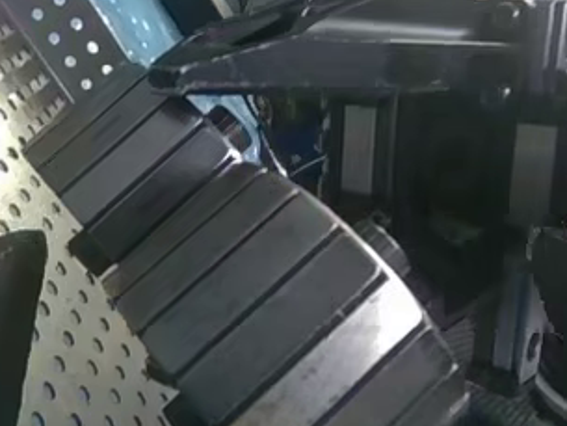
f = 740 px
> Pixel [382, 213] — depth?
Looks like 15.0 cm.
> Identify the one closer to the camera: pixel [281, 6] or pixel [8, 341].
Pixel [8, 341] is closer to the camera.
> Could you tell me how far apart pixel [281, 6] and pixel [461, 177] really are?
roughly 5.1 cm
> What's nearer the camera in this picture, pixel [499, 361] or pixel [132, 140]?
It's pixel [132, 140].
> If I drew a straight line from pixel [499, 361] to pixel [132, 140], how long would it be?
About 8.3 cm, straight-line.
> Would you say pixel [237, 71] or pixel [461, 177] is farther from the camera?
Pixel [461, 177], I'd say.
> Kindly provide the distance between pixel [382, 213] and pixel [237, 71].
About 6.1 cm.
